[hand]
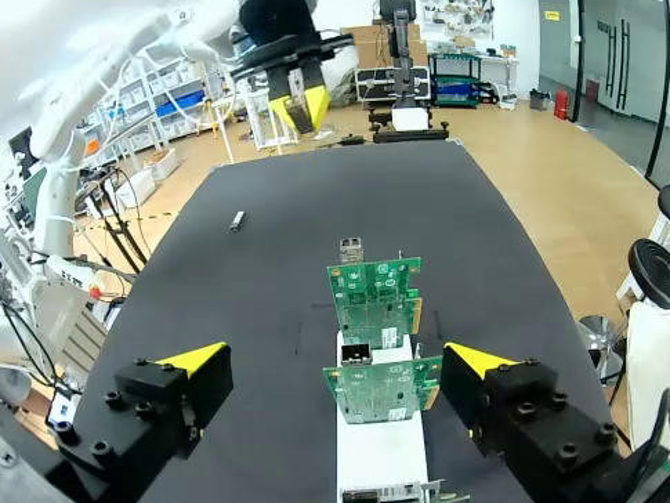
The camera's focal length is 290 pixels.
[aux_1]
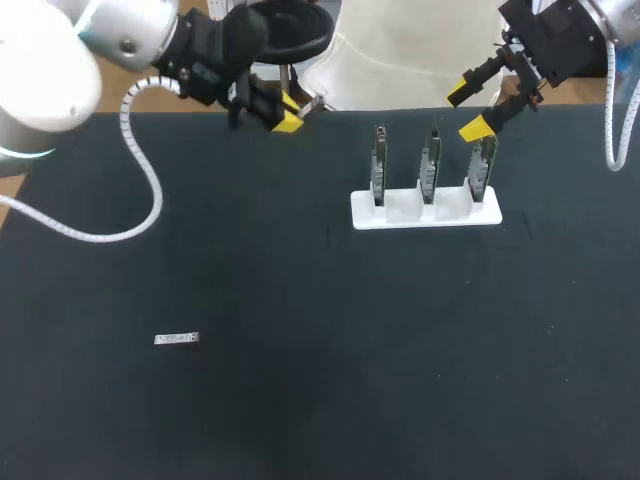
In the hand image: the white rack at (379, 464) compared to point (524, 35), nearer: The white rack at (379, 464)
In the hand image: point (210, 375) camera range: 3.3 in
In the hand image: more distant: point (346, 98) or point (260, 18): Point (346, 98)
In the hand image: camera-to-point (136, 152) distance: 153.2 in
